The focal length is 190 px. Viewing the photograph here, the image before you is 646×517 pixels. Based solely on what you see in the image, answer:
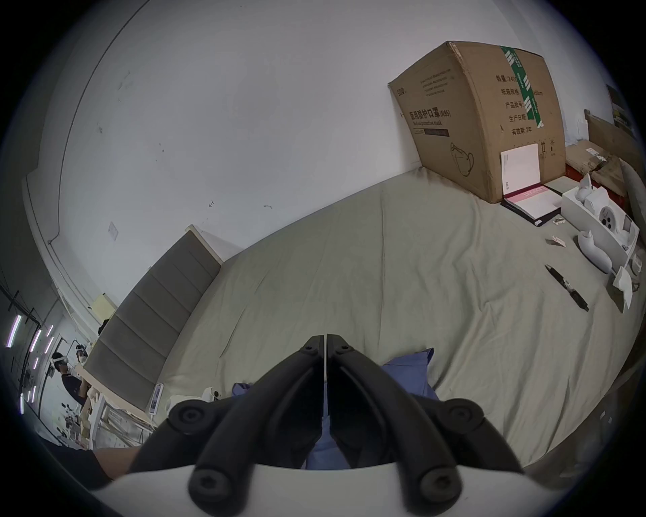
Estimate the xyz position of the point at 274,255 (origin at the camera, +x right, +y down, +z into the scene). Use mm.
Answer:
(-232, -15, 892)

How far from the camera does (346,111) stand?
0.780 meters

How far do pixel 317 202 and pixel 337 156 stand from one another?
291 millimetres

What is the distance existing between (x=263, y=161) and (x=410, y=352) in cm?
108.4

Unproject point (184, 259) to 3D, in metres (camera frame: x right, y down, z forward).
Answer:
(-0.894, 0.003, 1.028)

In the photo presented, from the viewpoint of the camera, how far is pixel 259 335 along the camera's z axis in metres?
0.502

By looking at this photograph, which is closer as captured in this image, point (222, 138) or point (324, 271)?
point (324, 271)

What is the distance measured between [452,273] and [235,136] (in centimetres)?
116.4

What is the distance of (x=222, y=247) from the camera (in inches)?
51.21

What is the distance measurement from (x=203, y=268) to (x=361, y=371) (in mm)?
1367

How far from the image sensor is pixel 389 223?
608mm

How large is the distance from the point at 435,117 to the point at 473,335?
2.390ft

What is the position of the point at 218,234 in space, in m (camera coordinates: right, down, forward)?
(-0.746, -0.175, 1.235)

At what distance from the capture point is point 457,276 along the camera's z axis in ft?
1.107

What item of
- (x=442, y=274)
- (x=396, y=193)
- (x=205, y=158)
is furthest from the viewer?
(x=205, y=158)

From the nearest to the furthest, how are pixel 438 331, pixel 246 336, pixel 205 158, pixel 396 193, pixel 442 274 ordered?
pixel 438 331, pixel 442 274, pixel 246 336, pixel 396 193, pixel 205 158

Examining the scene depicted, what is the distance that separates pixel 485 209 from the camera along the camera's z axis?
0.426 metres

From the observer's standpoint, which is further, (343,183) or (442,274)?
(343,183)

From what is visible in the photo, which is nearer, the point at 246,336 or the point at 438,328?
the point at 438,328

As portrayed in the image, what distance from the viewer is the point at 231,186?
1.035m

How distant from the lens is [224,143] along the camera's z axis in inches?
34.45

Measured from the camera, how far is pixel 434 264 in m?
0.393

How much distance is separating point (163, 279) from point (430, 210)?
1.329 m
